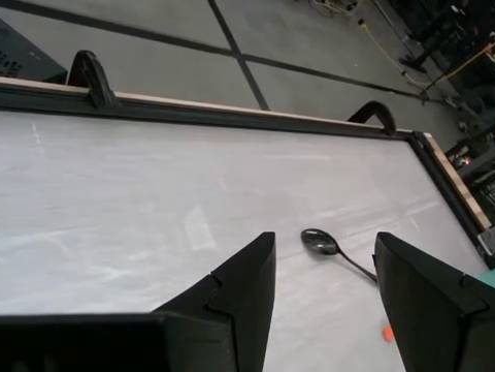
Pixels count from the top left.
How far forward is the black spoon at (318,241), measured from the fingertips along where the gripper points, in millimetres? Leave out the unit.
306

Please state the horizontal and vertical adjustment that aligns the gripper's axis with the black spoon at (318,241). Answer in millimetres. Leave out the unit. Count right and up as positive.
(20, -166)

